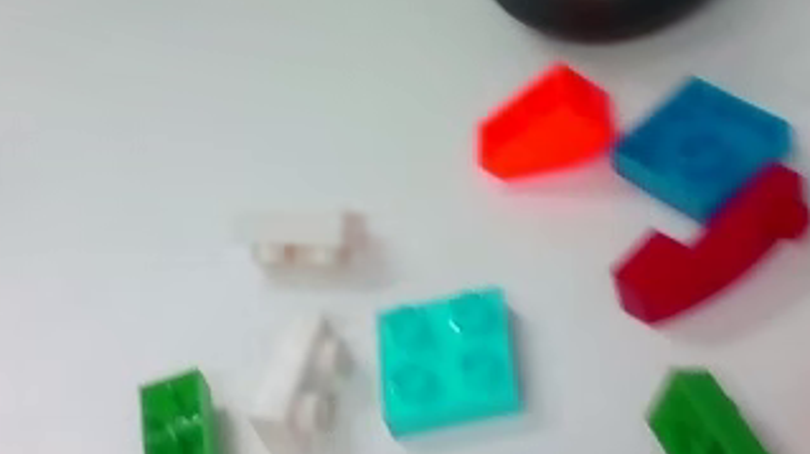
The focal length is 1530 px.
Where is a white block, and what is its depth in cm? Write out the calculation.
Pixel: (293, 412)
Endpoints: (276, 451), (331, 328)
Apparent span = sqrt((331 - 276)^2 + (451 - 328)^2) = 135 px
Actual span ≈ 3.2 cm
Distance = focal length * actual span / apparent span = 1530 * 3.2 / 135 = 36.3 cm
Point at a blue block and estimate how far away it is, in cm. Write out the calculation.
Pixel: (707, 140)
Endpoints: (650, 193), (753, 107)
Apparent span = sqrt((753 - 650)^2 + (193 - 107)^2) = 134 px
Actual span ≈ 3.4 cm
Distance = focal length * actual span / apparent span = 1530 * 3.4 / 134 = 38.8 cm
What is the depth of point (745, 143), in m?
0.378
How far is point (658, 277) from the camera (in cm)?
35.5
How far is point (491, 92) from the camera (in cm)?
43.4
